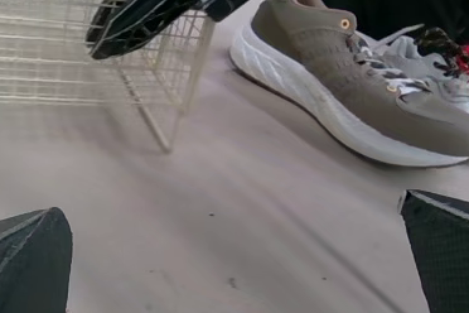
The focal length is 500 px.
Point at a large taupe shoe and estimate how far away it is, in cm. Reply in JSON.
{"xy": [300, 47], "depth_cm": 45.3}
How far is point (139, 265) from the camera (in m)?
0.248
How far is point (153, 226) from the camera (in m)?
0.277
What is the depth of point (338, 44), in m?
0.436
